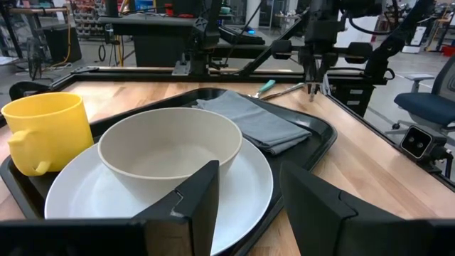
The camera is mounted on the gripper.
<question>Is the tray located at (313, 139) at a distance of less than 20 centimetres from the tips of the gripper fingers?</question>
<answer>No.</answer>
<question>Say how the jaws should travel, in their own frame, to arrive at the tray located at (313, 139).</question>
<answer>14.6 centimetres right, 10.8 centimetres down, 30.6 centimetres forward.</answer>
